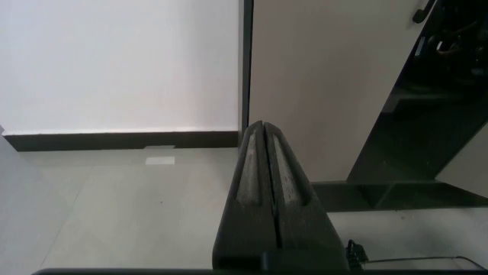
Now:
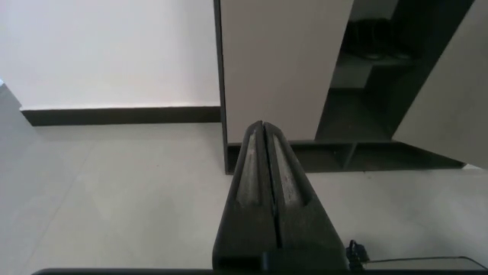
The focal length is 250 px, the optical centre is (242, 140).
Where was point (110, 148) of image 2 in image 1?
[107, 180]
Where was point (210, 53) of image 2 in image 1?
[224, 74]
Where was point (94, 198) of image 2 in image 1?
[89, 247]
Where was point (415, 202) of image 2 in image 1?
[460, 250]
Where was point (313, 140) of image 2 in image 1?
[345, 180]
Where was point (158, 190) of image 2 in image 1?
[163, 236]
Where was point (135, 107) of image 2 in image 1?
[136, 131]
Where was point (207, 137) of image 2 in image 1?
[218, 165]
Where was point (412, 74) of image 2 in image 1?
[470, 109]
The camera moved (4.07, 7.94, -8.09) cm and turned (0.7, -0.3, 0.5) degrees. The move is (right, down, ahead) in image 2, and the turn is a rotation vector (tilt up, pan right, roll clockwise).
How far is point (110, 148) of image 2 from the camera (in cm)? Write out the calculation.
Match in image 1: (107, 180)
Lens distortion: small
Without the rotation = (107, 180) rotated by (-0.7, 0.3, -0.5) degrees = (109, 184)
Shift in y = 184 − 148 = 36 px
Pixels from centre = 184 − 140 = 44 px
Depth = (focal length × move down − pixels from centre × move ahead) ÷ shift = (250 × 7.94 − 44 × (-8.09)) ÷ 36 = (1985 − (-355.96)) ÷ 36 = 2340.96 ÷ 36 = 65.0 cm
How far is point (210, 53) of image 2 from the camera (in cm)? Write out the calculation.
Match in image 1: (224, 74)
Lens distortion: small
Without the rotation = (224, 74) rotated by (-0.7, 0.3, -0.5) degrees = (225, 77)
Shift in y = 77 − 53 = 24 px
Pixels from centre = 77 − 140 = -63 px
Depth = (focal length × move down − pixels from centre × move ahead) ÷ shift = (250 × 7.94 − (-63) × (-8.09)) ÷ 24 = (1985 − 509.67) ÷ 24 = 1475.33 ÷ 24 = 61.5 cm
